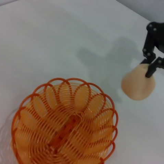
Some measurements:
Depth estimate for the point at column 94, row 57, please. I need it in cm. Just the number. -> 50.4
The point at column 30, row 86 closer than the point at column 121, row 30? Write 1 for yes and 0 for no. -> 1
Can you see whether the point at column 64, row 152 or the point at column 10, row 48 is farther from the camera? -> point at column 10, row 48
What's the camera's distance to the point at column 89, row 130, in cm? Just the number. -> 32.5
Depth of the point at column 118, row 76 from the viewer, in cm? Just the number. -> 49.2
